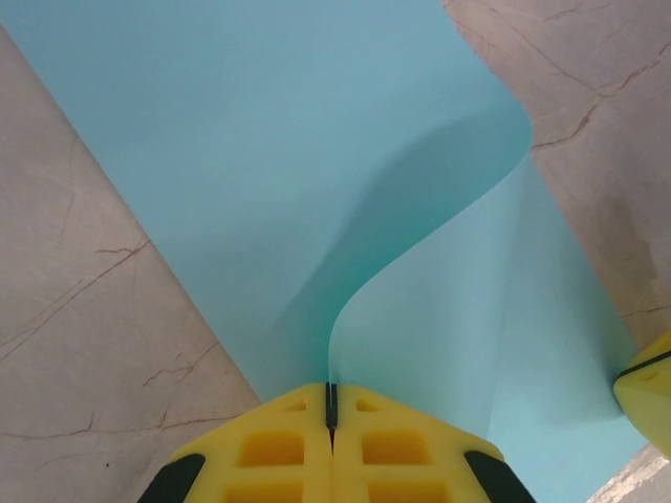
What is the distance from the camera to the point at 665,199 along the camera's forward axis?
0.123 meters

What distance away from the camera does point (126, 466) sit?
90 mm

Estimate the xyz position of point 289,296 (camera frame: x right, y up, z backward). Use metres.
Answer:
(-0.009, -0.010, -0.098)

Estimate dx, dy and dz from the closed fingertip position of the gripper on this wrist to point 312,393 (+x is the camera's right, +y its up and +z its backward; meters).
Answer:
(-0.004, 0.007, 0.009)

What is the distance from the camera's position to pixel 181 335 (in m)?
0.093

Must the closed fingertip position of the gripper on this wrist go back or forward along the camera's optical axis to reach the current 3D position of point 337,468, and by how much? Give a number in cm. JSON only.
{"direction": "back", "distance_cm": 3.4}

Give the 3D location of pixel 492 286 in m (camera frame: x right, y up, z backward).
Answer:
(0.043, -0.009, -0.108)

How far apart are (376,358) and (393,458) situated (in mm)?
31

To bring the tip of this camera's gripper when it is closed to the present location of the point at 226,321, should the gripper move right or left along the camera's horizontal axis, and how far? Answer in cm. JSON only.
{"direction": "left", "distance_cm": 2.5}

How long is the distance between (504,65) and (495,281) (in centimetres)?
6.0

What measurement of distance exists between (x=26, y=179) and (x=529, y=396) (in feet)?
0.440

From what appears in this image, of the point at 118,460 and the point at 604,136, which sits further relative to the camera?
the point at 604,136

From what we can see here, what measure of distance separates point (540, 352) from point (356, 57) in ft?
0.305

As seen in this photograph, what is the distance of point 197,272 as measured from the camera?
0.094m

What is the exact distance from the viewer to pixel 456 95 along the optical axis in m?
0.109

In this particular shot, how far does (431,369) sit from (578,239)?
0.058m

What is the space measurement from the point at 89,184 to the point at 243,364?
0.053 meters

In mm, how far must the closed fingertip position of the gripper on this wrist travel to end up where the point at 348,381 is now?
8

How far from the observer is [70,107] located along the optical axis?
3.51 inches

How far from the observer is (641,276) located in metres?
0.121

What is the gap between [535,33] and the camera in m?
0.115

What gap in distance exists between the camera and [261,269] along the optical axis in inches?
3.83

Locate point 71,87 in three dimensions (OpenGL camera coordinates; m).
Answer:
(-0.056, 0.036, -0.089)

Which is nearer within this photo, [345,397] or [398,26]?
[345,397]
